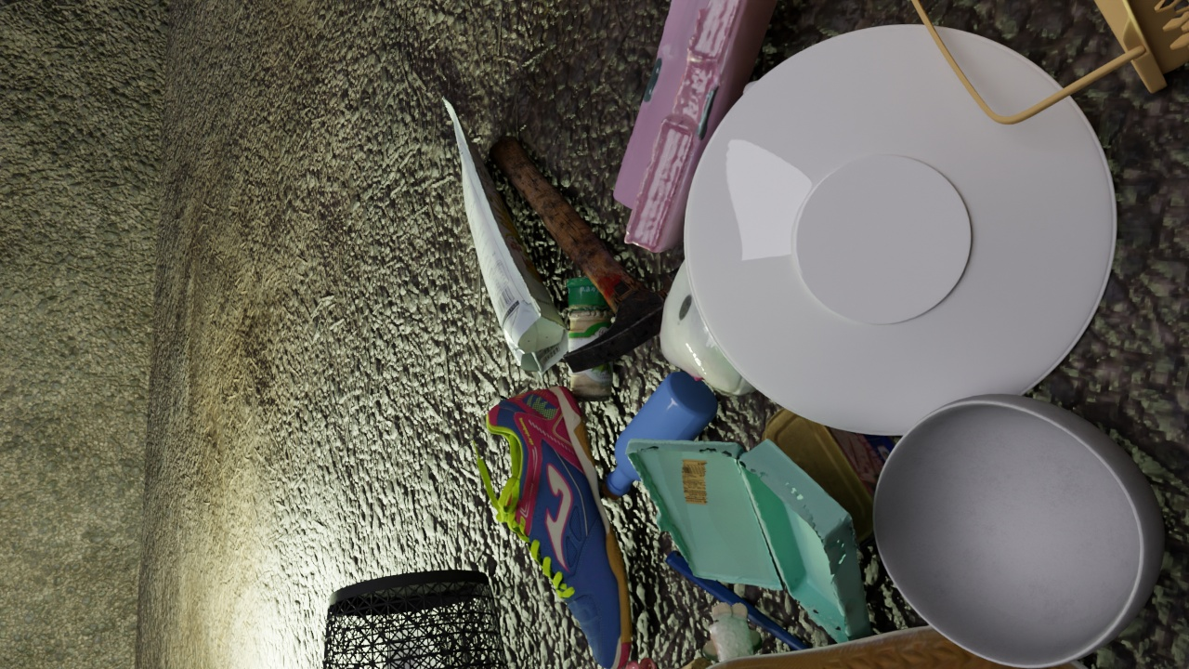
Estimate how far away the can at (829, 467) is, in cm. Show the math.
Edge pixels: (762, 435), (882, 468)
Actual size ≈ 7.8 cm
Size in pixels = sqrt((882 - 762)^2 + (468 - 435)^2) = 124 px
Focal length ≈ 850 px
Depth = focal length * actual size / size in pixels = 850 * 7.8 / 124 = 53.5 cm
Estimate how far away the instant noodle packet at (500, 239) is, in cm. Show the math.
Edge pixels: (443, 99), (566, 348)
Actual size ≈ 27.6 cm
Size in pixels = sqrt((566 - 443)^2 + (348 - 99)^2) = 278 px
Depth = focal length * actual size / size in pixels = 850 * 27.6 / 278 = 84.4 cm
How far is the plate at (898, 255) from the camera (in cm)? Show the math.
Edge pixels: (683, 234), (1115, 234)
Actual size ≈ 23.8 cm
Size in pixels = 1115 - 683 = 432 px
Depth = focal length * actual size / size in pixels = 850 * 23.8 / 432 = 46.8 cm
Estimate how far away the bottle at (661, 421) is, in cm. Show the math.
Edge pixels: (703, 382), (610, 493)
Actual size ≈ 11.6 cm
Size in pixels = sqrt((703 - 610)^2 + (493 - 382)^2) = 145 px
Depth = focal length * actual size / size in pixels = 850 * 11.6 / 145 = 68.0 cm
